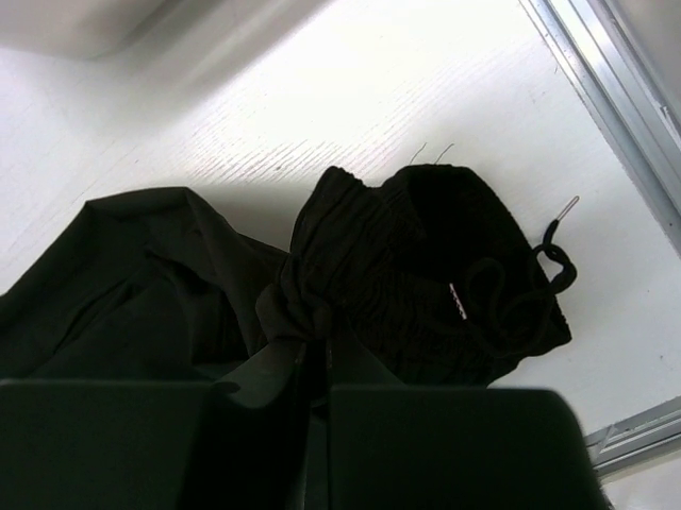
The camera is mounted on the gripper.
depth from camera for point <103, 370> 338 mm
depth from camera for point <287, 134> 299 mm
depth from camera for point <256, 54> 289 mm
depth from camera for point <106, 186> 336 mm
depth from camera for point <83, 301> 341 mm
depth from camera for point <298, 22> 279 mm
